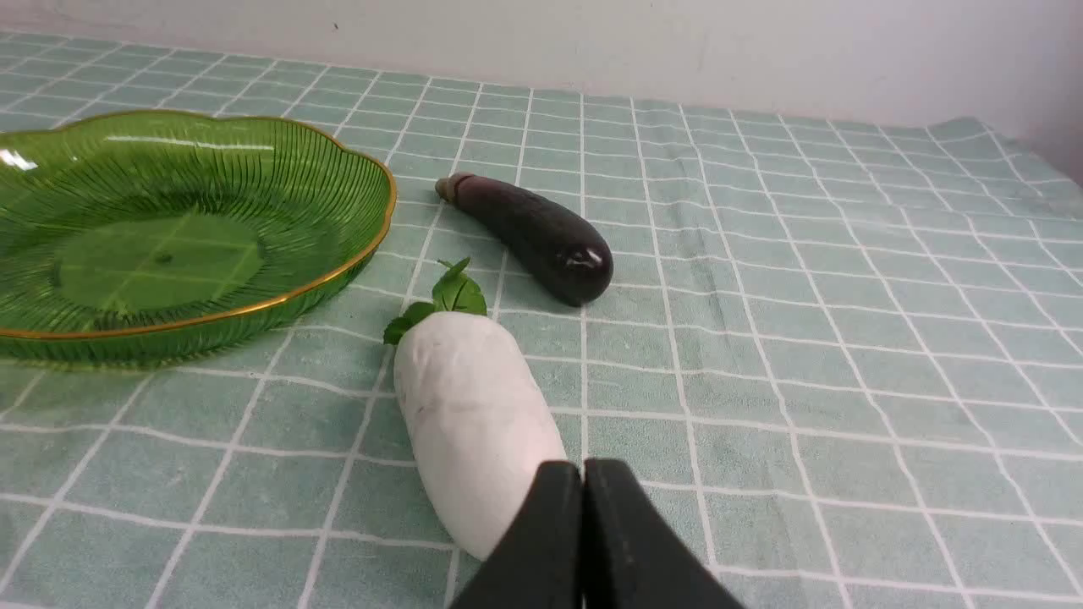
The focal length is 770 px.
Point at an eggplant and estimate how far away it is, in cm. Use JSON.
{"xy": [532, 233], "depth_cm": 42.9}
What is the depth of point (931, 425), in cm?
36.7
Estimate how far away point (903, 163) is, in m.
0.654
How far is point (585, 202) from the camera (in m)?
0.538
